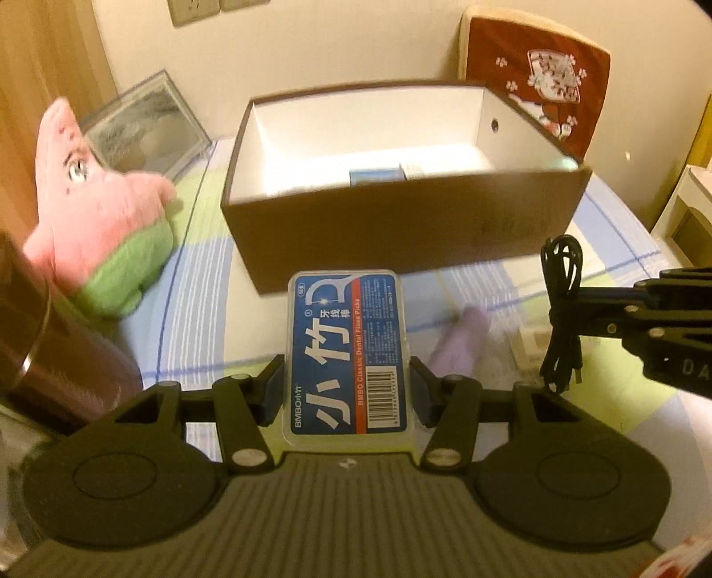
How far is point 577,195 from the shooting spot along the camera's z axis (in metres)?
0.269

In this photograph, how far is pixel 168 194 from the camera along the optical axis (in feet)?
1.234

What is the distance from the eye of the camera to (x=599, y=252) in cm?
33.4

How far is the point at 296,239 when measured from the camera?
27.1 cm

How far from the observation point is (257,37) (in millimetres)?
433

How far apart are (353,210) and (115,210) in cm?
22.6

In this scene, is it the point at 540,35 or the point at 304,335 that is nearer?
the point at 304,335

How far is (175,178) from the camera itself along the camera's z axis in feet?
1.553

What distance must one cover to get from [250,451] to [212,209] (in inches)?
16.47

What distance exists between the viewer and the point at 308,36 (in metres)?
0.452

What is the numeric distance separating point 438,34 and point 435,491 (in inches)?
26.57

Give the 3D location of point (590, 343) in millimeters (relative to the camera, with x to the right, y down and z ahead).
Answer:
(230, 58, 249)

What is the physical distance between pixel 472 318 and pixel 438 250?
0.247 feet

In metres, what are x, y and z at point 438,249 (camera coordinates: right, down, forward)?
(0.086, -0.032, 0.306)

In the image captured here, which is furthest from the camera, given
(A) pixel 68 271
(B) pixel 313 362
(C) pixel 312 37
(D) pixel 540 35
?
(C) pixel 312 37

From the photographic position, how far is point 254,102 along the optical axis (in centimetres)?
38.8

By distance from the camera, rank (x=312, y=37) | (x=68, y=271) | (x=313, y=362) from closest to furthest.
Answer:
(x=313, y=362) < (x=68, y=271) < (x=312, y=37)

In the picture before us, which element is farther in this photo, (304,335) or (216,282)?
(216,282)

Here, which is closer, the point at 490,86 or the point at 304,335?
the point at 304,335

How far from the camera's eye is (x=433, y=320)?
0.300 meters

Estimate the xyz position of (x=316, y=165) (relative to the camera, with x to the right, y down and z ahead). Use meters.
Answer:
(-0.046, -0.173, 0.466)

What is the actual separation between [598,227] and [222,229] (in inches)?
19.95

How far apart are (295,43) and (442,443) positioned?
0.603 metres
